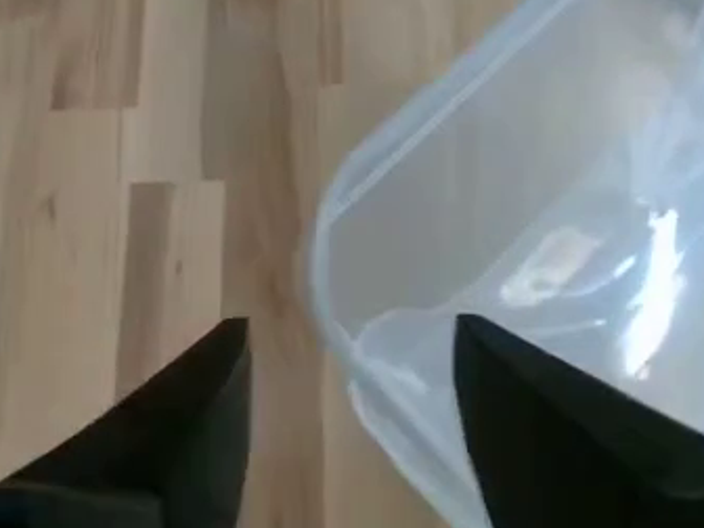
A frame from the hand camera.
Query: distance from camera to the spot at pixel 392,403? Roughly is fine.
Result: It's roughly 11 in from the lens.
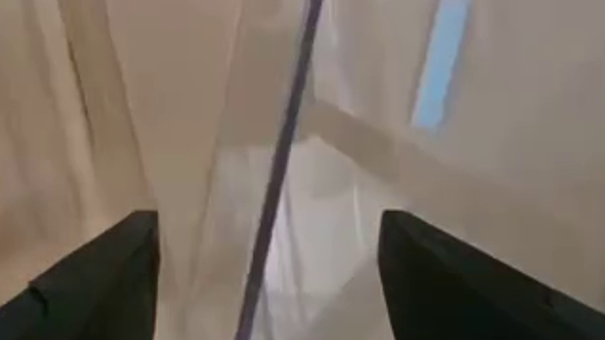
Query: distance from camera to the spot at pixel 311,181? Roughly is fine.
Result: It's roughly 8 in from the lens.
